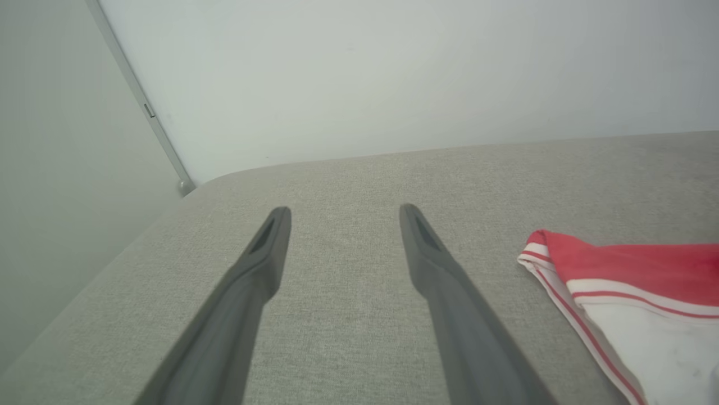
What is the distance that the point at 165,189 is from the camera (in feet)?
2.544

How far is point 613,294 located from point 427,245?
0.180 metres

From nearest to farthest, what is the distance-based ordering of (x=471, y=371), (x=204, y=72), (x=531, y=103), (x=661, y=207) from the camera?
(x=471, y=371)
(x=661, y=207)
(x=531, y=103)
(x=204, y=72)

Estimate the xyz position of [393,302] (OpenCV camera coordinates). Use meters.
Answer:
(0.027, 0.089, 0.222)

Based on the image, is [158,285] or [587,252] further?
[158,285]

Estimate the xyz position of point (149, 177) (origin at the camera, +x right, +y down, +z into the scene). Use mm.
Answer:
(-571, -40, 723)

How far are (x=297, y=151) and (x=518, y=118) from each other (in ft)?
1.788

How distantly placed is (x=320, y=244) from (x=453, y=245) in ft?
0.442

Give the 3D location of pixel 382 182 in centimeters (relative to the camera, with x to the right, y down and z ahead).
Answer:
(3.2, -1.4, 38.6)

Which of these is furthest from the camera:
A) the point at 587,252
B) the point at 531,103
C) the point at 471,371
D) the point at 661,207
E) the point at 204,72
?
the point at 204,72

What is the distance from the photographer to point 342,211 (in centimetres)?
34.0

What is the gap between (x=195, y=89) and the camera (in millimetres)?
690

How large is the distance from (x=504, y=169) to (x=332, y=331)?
0.301 metres

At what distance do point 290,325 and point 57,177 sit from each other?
2.116 ft

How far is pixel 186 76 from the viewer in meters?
0.675

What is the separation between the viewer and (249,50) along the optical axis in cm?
62.1

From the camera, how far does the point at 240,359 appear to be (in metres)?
0.064

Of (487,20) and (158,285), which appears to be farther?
(487,20)

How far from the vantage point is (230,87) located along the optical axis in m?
0.675

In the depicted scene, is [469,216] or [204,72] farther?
[204,72]

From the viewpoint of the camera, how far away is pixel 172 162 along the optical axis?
31.41 inches

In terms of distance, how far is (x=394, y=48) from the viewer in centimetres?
57.6

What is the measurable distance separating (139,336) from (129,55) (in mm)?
749
